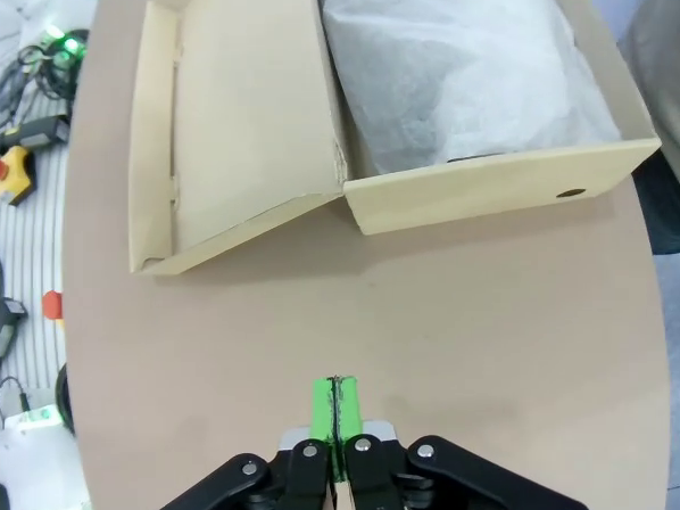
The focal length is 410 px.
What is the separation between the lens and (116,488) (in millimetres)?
336

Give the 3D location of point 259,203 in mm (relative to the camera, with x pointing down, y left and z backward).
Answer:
(-36, 56, -284)

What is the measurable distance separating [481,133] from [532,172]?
0.136 feet

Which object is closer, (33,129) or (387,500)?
(387,500)

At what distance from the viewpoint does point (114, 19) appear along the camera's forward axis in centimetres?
46.0

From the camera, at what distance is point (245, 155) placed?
0.986 ft

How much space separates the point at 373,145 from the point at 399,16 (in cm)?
10.2

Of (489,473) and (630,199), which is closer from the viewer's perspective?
(489,473)

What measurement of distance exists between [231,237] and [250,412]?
0.157 metres

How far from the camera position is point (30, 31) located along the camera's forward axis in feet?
1.783

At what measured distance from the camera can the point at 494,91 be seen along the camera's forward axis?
0.741 ft

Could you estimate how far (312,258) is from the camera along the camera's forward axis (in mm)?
347

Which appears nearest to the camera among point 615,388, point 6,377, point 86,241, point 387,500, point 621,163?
point 387,500

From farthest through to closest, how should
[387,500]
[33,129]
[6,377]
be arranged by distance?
[33,129] > [6,377] > [387,500]

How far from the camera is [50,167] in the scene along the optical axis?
600 mm

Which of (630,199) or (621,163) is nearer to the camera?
(621,163)

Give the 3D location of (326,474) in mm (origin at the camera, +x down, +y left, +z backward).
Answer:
(53, 3, -91)

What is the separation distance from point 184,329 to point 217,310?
38 mm

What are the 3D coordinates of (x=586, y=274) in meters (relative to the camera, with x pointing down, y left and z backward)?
(0.016, -0.208, -0.307)

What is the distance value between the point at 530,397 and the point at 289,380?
200 millimetres

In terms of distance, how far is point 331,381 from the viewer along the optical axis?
133 millimetres

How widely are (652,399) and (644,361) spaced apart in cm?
3.7

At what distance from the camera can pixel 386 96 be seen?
0.281 meters
